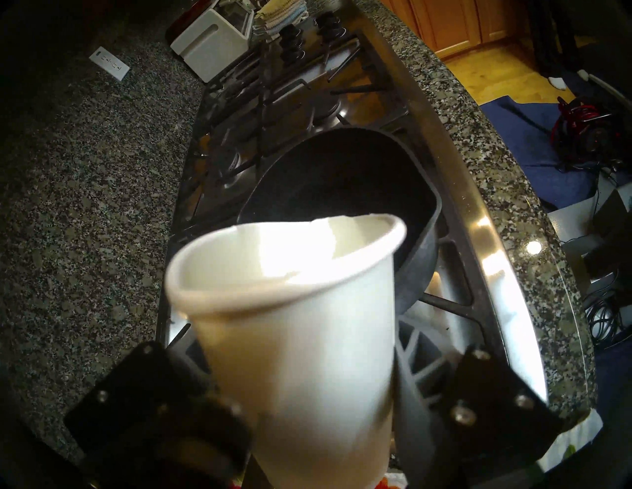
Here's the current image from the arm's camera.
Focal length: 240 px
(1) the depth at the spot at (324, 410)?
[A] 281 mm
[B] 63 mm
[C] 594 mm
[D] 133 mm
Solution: [B]
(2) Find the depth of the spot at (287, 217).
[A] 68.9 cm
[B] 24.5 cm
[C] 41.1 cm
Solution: [B]
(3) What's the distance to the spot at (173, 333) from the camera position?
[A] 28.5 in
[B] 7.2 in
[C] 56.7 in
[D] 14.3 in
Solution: [D]
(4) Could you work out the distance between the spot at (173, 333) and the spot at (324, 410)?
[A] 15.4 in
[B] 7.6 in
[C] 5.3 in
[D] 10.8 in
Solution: [A]
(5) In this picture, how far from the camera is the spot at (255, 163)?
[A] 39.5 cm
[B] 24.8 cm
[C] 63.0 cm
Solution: [A]
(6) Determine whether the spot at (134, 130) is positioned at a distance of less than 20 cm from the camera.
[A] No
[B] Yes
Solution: [A]
